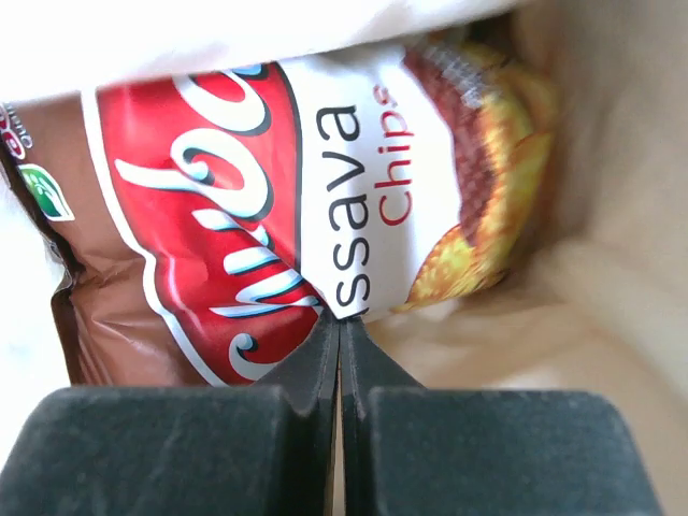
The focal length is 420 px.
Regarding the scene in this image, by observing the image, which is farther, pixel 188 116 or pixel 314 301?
pixel 314 301

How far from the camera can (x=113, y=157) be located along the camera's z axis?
10.7 cm

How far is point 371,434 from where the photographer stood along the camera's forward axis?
34 millimetres

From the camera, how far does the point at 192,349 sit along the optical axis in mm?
124

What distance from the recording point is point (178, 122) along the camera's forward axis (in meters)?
0.106

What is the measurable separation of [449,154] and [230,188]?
0.236ft

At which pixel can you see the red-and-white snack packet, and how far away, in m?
(323,183), 0.119 m

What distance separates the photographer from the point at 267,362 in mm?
130

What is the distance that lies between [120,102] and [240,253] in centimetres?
4.8

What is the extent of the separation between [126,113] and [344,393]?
8.5 cm

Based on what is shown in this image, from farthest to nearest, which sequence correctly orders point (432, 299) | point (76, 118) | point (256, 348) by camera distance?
point (432, 299), point (256, 348), point (76, 118)

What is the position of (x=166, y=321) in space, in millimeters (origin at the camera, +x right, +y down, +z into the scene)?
(-52, 17, 122)

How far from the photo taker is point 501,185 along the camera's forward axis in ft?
0.482

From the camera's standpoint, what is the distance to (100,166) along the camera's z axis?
0.109 m

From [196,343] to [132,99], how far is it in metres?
0.068

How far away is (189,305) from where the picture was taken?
0.397ft

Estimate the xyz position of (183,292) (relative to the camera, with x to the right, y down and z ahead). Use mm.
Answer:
(-46, 9, 119)

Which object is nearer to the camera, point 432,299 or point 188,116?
point 188,116
